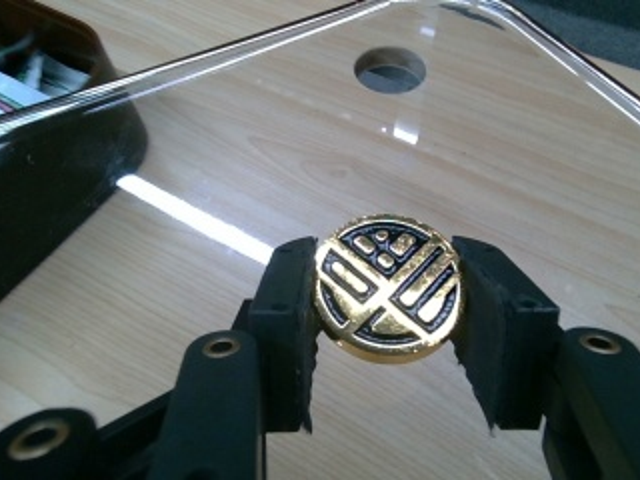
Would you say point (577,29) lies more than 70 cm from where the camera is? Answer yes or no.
Yes.
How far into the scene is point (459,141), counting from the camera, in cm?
Approx. 26.8 cm.
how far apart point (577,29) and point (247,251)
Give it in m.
Approx. 1.544 m.
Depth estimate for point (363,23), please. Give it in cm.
Approx. 33.2 cm.
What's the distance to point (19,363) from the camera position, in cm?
Approx. 21.0 cm.
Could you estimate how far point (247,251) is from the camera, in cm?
Approx. 23.5 cm.
